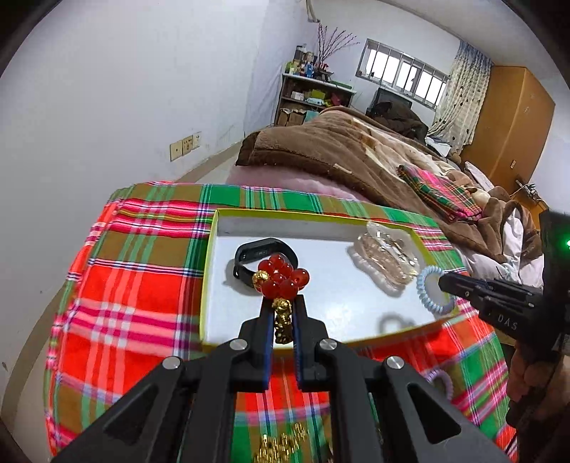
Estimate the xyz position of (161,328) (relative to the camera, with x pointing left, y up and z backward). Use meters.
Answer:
(0.102, -0.071, -0.157)

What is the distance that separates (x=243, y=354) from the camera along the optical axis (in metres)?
0.072

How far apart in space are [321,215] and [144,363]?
0.791ft

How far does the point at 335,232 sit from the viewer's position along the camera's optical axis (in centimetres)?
27.5

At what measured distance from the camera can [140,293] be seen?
17.3 cm

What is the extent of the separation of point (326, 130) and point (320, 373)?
2.074 ft

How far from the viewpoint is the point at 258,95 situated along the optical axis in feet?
4.815

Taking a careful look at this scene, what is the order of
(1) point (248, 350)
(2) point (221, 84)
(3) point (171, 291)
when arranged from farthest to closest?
(2) point (221, 84), (3) point (171, 291), (1) point (248, 350)

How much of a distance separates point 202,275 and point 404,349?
0.222 m

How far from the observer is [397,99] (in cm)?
175.3

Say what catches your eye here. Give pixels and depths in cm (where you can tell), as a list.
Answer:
- shallow white box (374, 329): 19.6 cm
- lilac spiral tie (442, 383)
- pale blue spiral hair tie (428, 285)
- red bead bracelet (281, 278)
- brown blanket (338, 142): 53.0 cm
- plaid cloth (135, 271): 18.7 cm

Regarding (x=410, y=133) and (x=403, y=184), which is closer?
(x=403, y=184)

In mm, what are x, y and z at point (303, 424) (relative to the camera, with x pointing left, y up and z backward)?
(-17, -138, -126)

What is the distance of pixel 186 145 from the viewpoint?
993 mm

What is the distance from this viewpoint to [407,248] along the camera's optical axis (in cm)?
24.5

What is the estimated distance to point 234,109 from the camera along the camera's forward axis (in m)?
1.264

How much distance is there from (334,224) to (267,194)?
0.118m

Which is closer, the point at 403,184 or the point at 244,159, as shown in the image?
the point at 244,159
